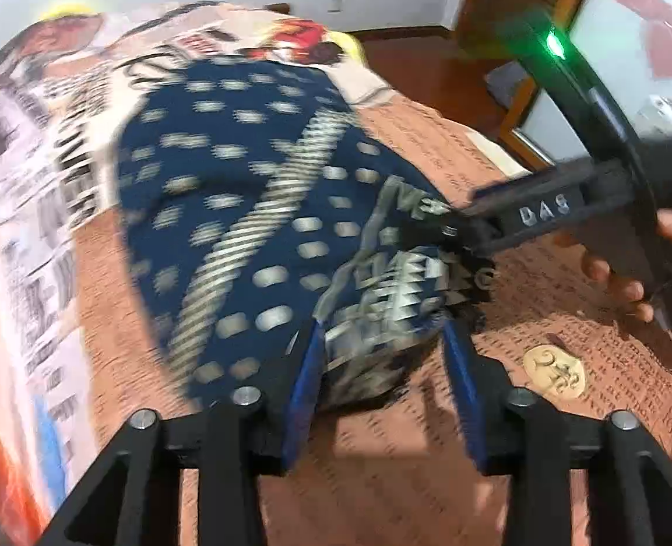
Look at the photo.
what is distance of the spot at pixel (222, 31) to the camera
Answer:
From the lens, the spot at pixel (222, 31) is about 447 mm away.
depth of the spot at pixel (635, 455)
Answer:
In this image, the depth of the spot at pixel (635, 455) is roughly 48 mm.
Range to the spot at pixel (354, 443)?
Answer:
The spot at pixel (354, 443) is at a depth of 155 mm.
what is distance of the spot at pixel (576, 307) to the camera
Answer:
From the look of it, the spot at pixel (576, 307) is 196 mm from the camera.
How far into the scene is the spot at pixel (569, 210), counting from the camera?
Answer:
Along the camera's viewing axis, the spot at pixel (569, 210) is 114 mm out.
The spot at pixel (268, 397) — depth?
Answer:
The distance from the camera to the spot at pixel (268, 397) comes out to 84 mm.
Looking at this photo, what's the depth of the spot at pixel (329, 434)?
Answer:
The spot at pixel (329, 434) appears at a camera distance of 159 mm.
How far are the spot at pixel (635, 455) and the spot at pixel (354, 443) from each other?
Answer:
Taking depth into account, the spot at pixel (635, 455) and the spot at pixel (354, 443) are 126 mm apart.
